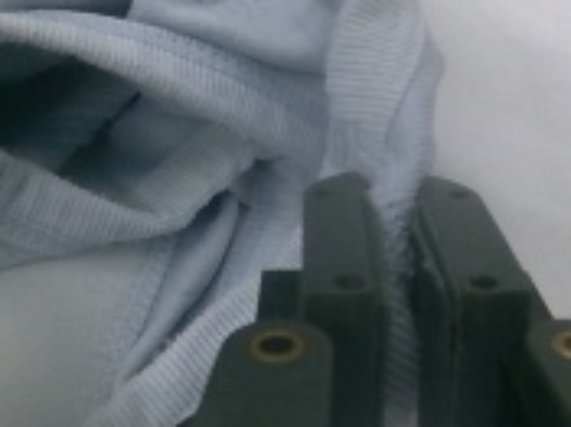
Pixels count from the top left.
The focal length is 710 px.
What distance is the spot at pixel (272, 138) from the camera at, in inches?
About 4.8 in.
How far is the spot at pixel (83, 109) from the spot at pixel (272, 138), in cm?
About 3.5 cm.
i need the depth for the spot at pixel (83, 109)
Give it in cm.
About 12.7 cm.
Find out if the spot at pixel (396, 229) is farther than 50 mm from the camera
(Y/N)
Y.
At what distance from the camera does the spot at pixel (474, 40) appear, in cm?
About 16.2 cm.
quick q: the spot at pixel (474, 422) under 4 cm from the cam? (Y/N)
N.
